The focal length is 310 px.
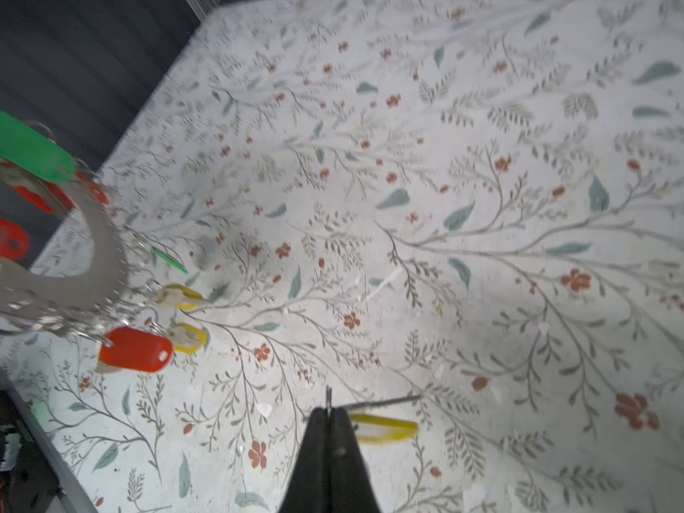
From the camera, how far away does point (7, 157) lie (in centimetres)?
16.7

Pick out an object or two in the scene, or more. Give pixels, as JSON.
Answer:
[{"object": "yellow-tagged key", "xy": [384, 428]}]

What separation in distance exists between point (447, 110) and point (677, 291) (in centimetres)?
22.2

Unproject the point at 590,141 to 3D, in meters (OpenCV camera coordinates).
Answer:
(0.199, -0.087, 0.251)

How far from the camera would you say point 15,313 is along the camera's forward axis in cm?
13.6

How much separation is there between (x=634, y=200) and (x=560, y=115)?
9.1cm

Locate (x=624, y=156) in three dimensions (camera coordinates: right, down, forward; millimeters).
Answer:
(213, -71, 238)

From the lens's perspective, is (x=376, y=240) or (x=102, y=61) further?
(x=102, y=61)

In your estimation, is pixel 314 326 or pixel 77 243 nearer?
pixel 314 326

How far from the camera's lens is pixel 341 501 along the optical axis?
0.201 feet

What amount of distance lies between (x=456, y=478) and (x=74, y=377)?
41.5cm

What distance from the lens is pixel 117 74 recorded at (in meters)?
0.584

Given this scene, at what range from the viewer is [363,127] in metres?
0.346

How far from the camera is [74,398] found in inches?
13.25

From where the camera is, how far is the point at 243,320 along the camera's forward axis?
0.984 feet

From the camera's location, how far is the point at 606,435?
18.3 centimetres

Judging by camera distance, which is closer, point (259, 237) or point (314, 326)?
point (314, 326)

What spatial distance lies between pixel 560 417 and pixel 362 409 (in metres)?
0.125
